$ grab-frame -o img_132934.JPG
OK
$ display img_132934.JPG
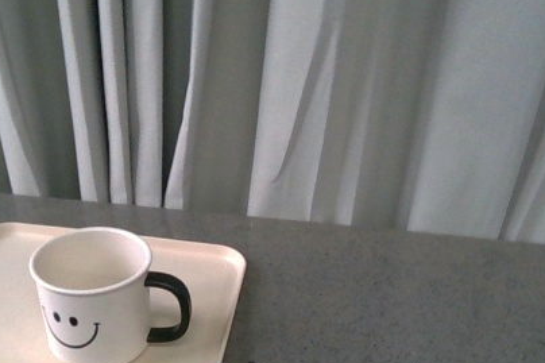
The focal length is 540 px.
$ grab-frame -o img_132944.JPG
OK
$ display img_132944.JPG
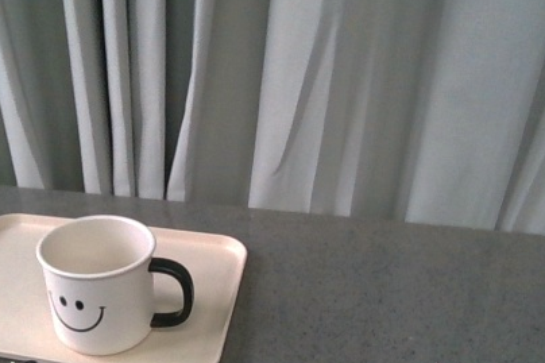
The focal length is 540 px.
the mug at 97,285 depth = 39 cm
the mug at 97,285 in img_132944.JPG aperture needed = 11 cm
